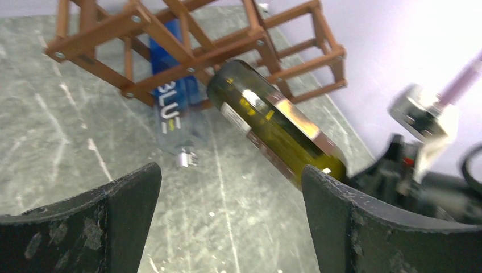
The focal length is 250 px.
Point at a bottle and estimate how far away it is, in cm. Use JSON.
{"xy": [291, 142], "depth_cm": 29.0}
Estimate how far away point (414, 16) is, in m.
0.545
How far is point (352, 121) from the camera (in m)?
0.746
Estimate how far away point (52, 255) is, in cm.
6.3
